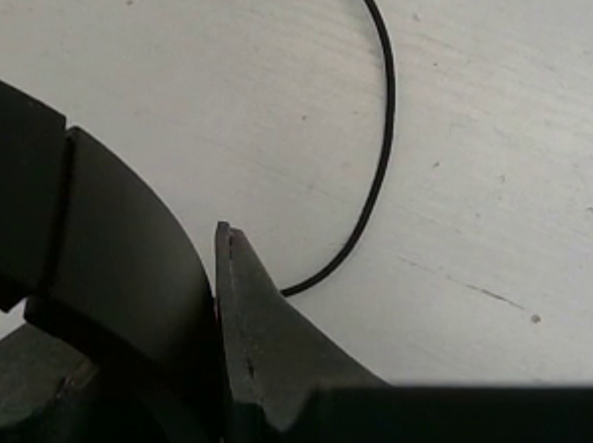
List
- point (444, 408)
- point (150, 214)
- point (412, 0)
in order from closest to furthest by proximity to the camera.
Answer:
point (444, 408) → point (150, 214) → point (412, 0)

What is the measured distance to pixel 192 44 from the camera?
236 millimetres

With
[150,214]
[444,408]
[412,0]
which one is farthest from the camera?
[412,0]

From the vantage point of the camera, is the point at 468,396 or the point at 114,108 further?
the point at 114,108

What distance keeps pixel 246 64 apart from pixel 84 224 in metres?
0.163

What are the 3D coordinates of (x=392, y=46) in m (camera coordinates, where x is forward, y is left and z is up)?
(0.232, -0.028, 0.052)

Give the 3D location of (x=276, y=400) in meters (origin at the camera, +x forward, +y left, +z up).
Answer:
(0.074, 0.002, -0.017)

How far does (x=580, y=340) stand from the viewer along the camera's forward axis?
0.772 feet

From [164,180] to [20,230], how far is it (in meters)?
0.170

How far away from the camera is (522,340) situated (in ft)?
0.776

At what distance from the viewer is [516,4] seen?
0.228 metres

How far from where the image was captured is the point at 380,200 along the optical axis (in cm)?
23.6

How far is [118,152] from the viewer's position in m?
0.240

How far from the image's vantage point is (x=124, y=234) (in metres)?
0.087

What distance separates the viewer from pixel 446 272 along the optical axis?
0.236 metres

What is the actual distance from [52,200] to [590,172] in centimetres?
18.9

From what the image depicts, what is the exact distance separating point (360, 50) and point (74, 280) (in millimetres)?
172

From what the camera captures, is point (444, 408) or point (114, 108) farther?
point (114, 108)

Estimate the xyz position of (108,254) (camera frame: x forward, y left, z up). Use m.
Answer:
(0.082, 0.020, -0.003)

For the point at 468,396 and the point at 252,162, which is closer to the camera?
the point at 468,396

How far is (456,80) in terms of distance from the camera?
0.759 feet

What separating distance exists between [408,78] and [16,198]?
0.175 meters

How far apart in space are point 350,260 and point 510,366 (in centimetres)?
5.5
